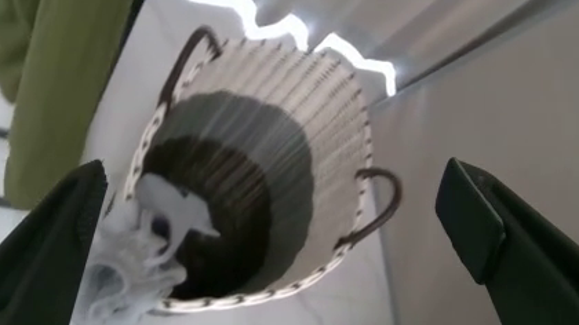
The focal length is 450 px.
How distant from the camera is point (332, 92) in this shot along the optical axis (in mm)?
825

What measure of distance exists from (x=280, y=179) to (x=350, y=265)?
16.16 inches

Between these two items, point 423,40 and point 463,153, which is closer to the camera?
point 463,153

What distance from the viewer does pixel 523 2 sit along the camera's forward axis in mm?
1250

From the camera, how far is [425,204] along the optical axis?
1.267 m

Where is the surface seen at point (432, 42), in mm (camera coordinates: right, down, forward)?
(431, -369, 1437)

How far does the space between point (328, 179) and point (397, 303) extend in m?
0.611

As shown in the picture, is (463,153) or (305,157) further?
(463,153)

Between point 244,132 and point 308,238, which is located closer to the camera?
point 308,238

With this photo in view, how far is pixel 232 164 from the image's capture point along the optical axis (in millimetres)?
991

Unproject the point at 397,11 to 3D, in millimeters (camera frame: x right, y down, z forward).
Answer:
(309, -438, 1357)

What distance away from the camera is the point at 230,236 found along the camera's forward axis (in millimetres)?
996

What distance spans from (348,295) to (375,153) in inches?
18.40

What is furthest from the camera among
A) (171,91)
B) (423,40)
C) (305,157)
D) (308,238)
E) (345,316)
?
(423,40)

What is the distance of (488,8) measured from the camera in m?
1.295

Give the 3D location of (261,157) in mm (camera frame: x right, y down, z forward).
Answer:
(-64, -11, 975)

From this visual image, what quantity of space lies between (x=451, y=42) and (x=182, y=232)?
99.2cm

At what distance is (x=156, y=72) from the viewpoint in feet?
3.643

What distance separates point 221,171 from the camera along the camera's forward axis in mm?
997

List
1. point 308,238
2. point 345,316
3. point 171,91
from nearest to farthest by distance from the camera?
point 171,91 → point 308,238 → point 345,316

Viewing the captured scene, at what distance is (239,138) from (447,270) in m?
0.640

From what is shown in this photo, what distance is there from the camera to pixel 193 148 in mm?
942

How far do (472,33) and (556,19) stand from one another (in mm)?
253
